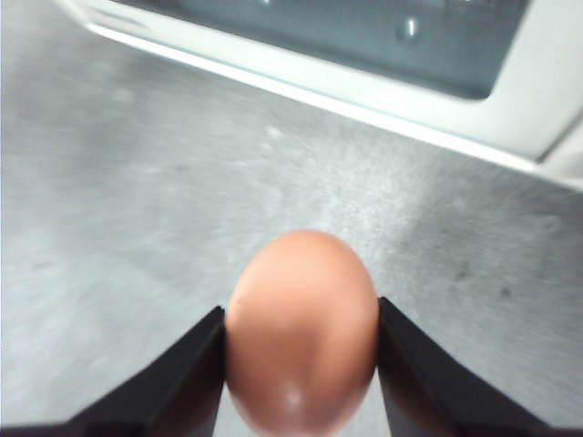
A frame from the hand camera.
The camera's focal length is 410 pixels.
Between the point at 354,48 and the point at 57,259, what's the distance in cm?
Answer: 24.7 centimeters
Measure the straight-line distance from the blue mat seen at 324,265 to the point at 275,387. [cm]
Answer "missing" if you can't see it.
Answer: missing
Please give distance of the point at 460,185 from the point at 565,107. [cm]
Answer: 9.2 centimeters
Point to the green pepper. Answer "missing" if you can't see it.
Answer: missing
what is distance of the egg to the camera
[cm]
Answer "missing" if you can't see it.
Answer: 9.5 centimeters
